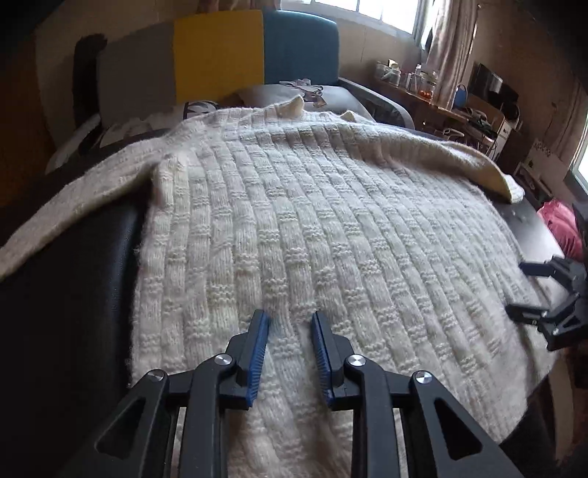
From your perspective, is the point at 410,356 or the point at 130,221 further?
the point at 130,221

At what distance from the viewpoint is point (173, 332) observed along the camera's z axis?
0.11m

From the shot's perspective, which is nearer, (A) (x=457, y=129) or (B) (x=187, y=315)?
(B) (x=187, y=315)

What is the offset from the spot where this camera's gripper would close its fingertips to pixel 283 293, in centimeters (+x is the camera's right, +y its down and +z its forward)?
(-0.4, -1.3, 0.1)

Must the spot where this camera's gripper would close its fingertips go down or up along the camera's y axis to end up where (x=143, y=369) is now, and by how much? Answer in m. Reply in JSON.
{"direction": "down", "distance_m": 0.027}

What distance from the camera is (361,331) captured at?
12.0cm

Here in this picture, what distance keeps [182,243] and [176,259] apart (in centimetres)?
1.4

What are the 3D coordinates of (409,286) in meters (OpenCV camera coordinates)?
(0.083, 0.022, 0.141)

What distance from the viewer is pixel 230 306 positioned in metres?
0.12

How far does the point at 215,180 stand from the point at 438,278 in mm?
209

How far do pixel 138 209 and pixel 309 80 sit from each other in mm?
944

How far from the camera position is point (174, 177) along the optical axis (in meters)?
0.18

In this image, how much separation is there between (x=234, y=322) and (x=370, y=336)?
0.08 meters

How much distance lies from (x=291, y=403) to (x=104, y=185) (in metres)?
0.27

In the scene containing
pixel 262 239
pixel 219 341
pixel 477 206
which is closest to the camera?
pixel 219 341

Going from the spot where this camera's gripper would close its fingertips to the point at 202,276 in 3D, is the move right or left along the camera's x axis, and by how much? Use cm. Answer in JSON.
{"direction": "left", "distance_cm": 5.4}

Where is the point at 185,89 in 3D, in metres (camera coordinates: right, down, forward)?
(-0.437, -0.698, 0.681)

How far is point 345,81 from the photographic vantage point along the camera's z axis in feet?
2.73

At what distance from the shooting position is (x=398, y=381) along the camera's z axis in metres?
0.07

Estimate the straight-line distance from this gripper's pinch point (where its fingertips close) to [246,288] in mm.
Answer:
30

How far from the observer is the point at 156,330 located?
10.7cm

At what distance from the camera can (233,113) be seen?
295 mm

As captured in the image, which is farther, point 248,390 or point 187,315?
point 187,315

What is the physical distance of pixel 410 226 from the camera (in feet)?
0.60

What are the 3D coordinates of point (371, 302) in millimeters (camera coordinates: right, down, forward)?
(50, 29, 131)

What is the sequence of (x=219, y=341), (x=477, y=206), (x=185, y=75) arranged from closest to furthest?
1. (x=219, y=341)
2. (x=477, y=206)
3. (x=185, y=75)

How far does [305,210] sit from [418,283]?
0.10m
